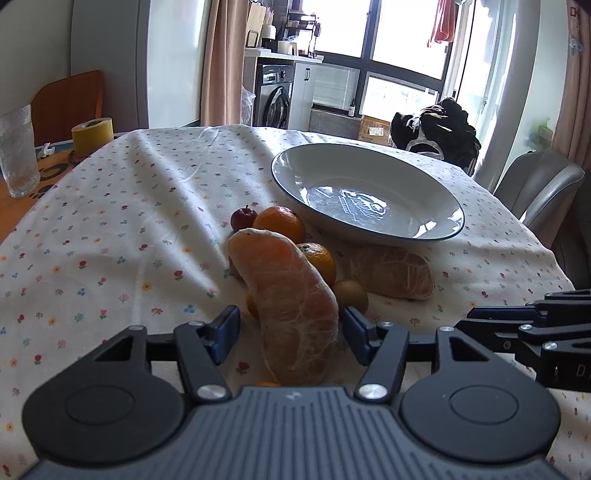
what's the gap in depth from the small brown round fruit located at (353, 295) to the spot at pixel (209, 157)
Report lengths in mm. Answer in a sentence. -> The additional distance from the camera to the spot at pixel (209, 157), beyond the small brown round fruit located at (353, 295), is 188 millimetres.
Which is closer: the spot at pixel (470, 64), the spot at pixel (221, 77)? Answer in a sentence. -> Out of the spot at pixel (470, 64) and the spot at pixel (221, 77), closest to the camera is the spot at pixel (221, 77).
Could you tell me how far apart the small brown round fruit located at (353, 295) and the spot at pixel (450, 322) really are (mm)? Answer in a sentence. -> The actual distance between the small brown round fruit located at (353, 295) and the spot at pixel (450, 322) is close to 89 millimetres.
What's the camera depth reading for the spot at pixel (450, 322) (mm)? Answer in a sentence. -> The photo places the spot at pixel (450, 322) at a depth of 180 millimetres.
The spot at pixel (318, 327) or the spot at pixel (223, 246): which one is farther away from the camera? Answer in a sentence. -> Between the spot at pixel (318, 327) and the spot at pixel (223, 246), the more distant from the lens is the spot at pixel (223, 246).
Could you check if the spot at pixel (119, 253) is closer to the camera than 390 millimetres? Answer yes or no. -> Yes.
